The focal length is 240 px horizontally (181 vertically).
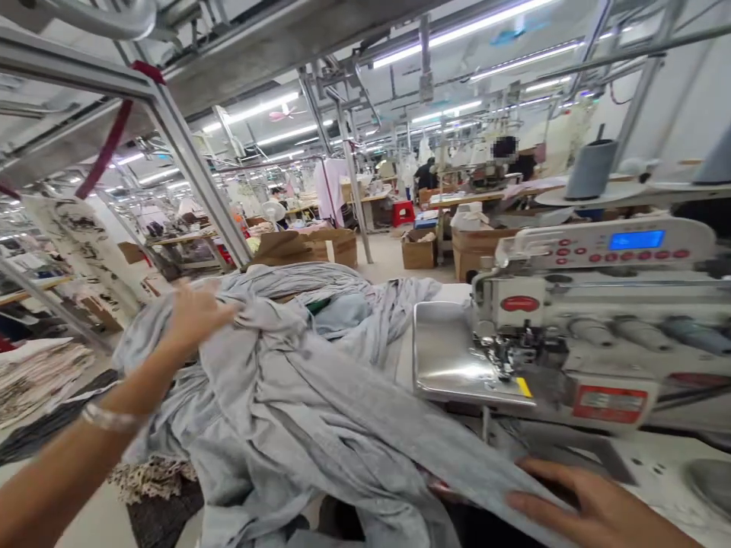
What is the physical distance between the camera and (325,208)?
3.335 m

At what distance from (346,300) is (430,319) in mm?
217

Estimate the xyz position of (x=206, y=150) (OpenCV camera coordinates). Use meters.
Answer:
(-1.704, -1.762, 2.297)

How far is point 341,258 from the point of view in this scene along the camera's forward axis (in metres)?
2.246

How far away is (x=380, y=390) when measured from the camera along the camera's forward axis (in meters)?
0.370

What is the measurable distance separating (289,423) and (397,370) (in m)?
0.214

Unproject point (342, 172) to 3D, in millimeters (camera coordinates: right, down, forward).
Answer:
(-309, -1665, 2969)

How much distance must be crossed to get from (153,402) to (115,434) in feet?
0.128

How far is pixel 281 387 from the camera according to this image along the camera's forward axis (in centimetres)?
38.3

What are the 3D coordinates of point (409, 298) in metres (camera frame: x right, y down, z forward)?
(0.101, 0.078, 0.618)

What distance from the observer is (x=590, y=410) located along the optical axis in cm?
32.8

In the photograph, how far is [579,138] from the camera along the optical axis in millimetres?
3614

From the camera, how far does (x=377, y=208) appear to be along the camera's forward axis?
388.9cm

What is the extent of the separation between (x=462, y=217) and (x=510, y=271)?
1626mm

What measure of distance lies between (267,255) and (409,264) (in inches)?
71.68

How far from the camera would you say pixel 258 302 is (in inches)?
18.30

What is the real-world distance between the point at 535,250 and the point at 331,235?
193.5cm

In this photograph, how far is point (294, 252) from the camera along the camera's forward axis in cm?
78.3
